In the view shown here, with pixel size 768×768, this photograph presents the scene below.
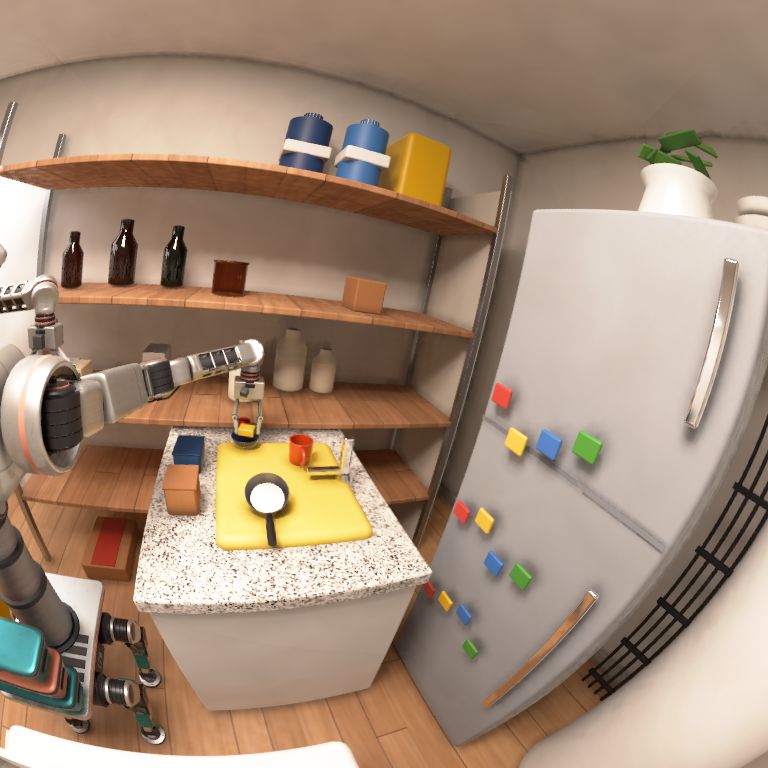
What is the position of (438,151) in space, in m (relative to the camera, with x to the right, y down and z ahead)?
(0.253, -1.078, 1.320)

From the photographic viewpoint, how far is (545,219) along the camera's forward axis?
0.70 meters

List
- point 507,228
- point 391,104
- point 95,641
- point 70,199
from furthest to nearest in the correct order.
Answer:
point 507,228 > point 391,104 > point 70,199 > point 95,641

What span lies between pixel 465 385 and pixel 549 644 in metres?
1.19

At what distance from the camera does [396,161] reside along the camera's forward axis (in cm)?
135.7

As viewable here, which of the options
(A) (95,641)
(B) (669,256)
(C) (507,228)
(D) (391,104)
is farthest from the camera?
(C) (507,228)

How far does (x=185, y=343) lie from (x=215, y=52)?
5.102 feet

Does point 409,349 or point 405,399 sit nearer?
point 405,399

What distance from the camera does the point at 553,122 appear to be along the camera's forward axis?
50.90 inches

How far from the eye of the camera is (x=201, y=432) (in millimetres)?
1161

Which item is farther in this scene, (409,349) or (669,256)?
(409,349)

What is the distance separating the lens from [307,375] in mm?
1869

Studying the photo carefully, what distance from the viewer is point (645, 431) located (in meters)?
0.49

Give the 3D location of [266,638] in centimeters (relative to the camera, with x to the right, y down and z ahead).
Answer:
(-29.8, 64.5, 66.3)

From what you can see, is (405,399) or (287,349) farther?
(405,399)

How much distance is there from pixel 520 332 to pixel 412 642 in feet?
4.15

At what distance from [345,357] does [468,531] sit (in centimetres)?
124.7

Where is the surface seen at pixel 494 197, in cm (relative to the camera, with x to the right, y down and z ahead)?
(52.7, -88.9, 140.6)

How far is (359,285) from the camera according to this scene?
1.35 meters

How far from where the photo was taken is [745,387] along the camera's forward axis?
317mm

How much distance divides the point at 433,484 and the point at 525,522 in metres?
1.04

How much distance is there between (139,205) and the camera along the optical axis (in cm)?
119.3

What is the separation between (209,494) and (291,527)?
0.922 feet
